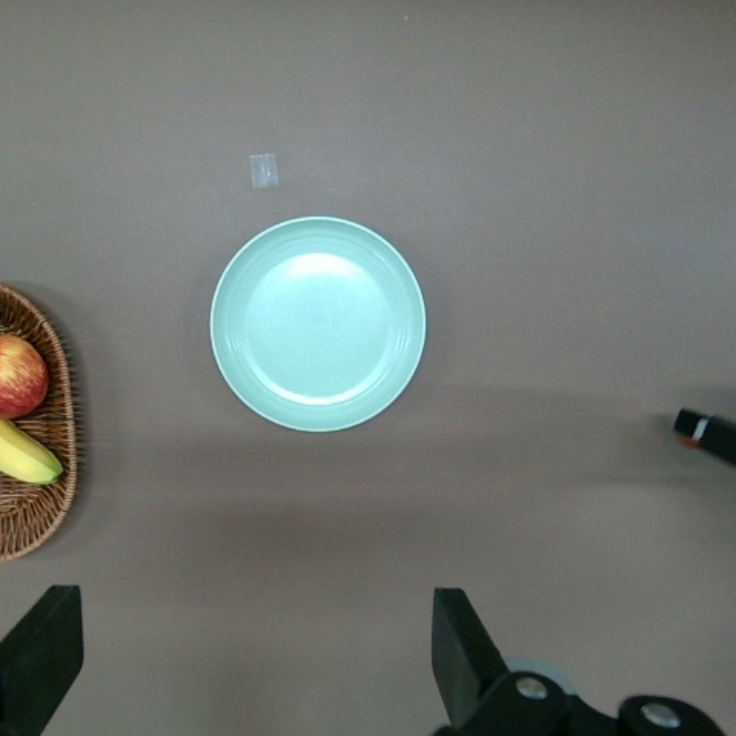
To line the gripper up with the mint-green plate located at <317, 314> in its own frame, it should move 2.9 centimetres right and 8.5 centimetres up.
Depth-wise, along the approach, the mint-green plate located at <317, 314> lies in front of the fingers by 41.1 centimetres.
